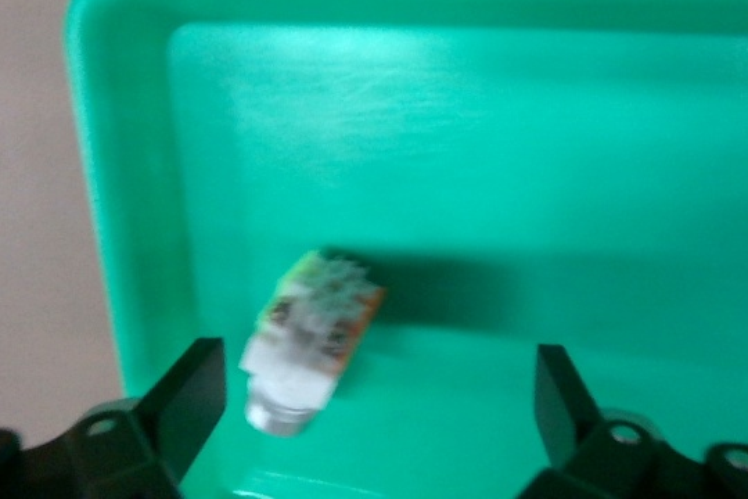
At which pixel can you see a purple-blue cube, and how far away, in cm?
I can't tell, because I don't see any purple-blue cube.
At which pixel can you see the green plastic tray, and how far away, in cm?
(549, 126), 16.6 cm
